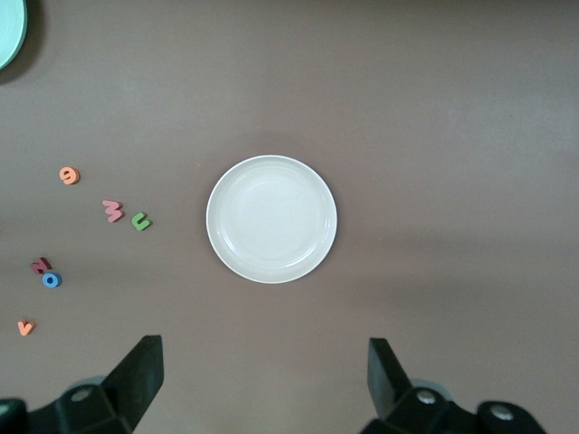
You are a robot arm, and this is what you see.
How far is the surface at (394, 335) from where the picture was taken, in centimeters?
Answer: 58.6 centimeters
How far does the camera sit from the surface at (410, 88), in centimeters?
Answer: 51.7 centimeters
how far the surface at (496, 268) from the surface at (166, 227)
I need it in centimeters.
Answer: 53.7 centimeters
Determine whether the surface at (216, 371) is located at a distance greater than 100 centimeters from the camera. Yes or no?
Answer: No
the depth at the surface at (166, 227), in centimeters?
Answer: 56.1 centimeters
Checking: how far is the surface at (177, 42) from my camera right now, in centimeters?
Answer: 51.1 centimeters
